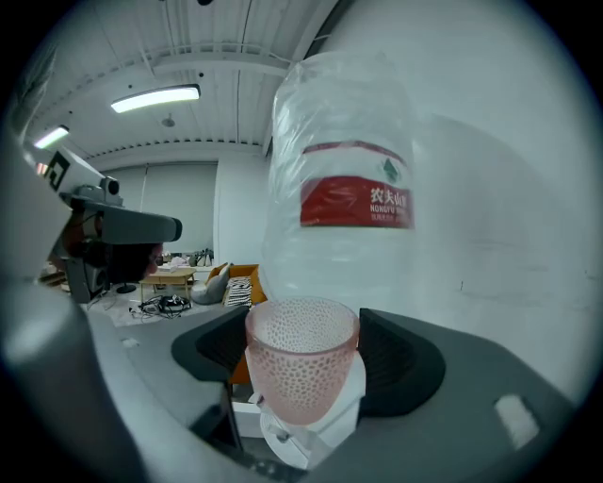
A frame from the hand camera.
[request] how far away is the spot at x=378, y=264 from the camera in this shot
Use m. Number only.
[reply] 0.164
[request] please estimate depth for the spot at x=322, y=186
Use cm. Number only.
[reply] 14.9
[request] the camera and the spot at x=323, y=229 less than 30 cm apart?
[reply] Yep
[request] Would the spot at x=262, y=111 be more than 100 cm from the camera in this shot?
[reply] Yep
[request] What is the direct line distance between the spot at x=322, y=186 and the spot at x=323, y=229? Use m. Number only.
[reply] 0.047
